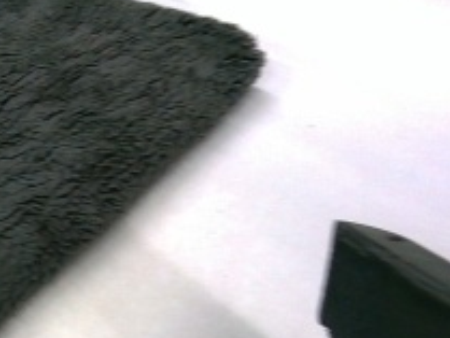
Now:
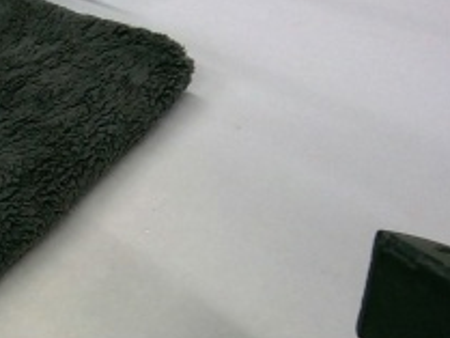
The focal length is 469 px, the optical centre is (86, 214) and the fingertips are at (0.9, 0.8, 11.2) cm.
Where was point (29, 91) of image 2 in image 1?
[86, 82]
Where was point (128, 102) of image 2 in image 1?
[194, 96]
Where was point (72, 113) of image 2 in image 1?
[134, 106]
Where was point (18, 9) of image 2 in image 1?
out of view
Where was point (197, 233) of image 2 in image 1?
[267, 238]
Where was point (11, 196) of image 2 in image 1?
[71, 193]
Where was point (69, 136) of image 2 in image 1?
[132, 131]
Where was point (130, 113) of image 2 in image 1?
[197, 107]
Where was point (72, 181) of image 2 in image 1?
[134, 179]
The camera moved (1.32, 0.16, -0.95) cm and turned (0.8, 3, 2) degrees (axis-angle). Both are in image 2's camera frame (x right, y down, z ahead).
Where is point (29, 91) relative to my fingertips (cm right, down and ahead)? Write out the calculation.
In image 1: (86, 82)
Lens distortion: small
With the camera's turn undone = (86, 82) rotated by (-0.8, -3, -2) degrees = (57, 89)
Parallax in x = 57 - 29 = 28 px
Pixels from centre = 57 - 86 = -29 px
Depth = (focal length × move right - pixels from centre × move ahead) / parallax = (469 × 1.32 - (-29) × (-0.95)) / 28 = (619.08 - 27.55) / 28 = 591.53 / 28 = 21.1 cm
Right of the camera = (x - centre x) × depth / focal length = (29 - 86) × 21.1 / 469 = -2.6 cm
Down from the camera = (y - centre y) × depth / focal length = (91 - 214) × 21.1 / 469 = -5.5 cm
Offset = (right, down, depth) - fingertips = (-2.6, -5.5, 21.1) - (0.9, 0.8, 11.2) = (-3.5, -6.3, 9.9) cm
Between the fingers? no
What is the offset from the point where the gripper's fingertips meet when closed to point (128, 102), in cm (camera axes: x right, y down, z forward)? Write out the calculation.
In image 1: (194, 96)
Lens distortion: small
With the camera's turn undone = (194, 96) rotated by (-0.8, -3, -2) degrees = (164, 101)
Parallax in x = 164 - 128 = 36 px
Pixels from centre = 164 - 86 = 78 px
Depth = (focal length × move right - pixels from centre × move ahead) / parallax = (469 × 1.32 - 78 × (-0.95)) / 36 = (619.08 - (-74.1)) / 36 = 693.18 / 36 = 19.3 cm
Right of the camera = (x - centre x) × depth / focal length = (128 - 86) × 19.3 / 469 = 1.7 cm
Down from the camera = (y - centre y) × depth / focal length = (102 - 214) × 19.3 / 469 = -4.6 cm
Offset = (right, down, depth) - fingertips = (1.7, -4.6, 19.3) - (0.9, 0.8, 11.2) = (0.8, -5.4, 8.1) cm
Between the fingers? no
